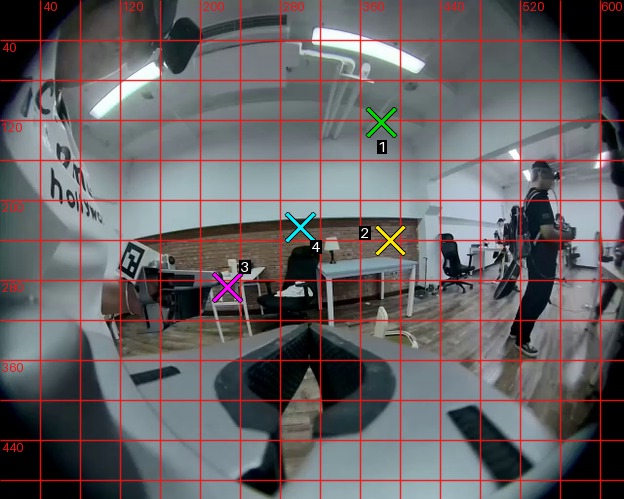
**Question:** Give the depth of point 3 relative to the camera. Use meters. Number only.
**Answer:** 2.0

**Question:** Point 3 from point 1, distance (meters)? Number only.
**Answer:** 3.8

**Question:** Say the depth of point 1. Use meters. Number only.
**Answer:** 1.9

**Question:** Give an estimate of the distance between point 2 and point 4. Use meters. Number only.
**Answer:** 1.6

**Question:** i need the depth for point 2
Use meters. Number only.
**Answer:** 2.4

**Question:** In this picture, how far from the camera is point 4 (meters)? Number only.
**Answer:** 2.2

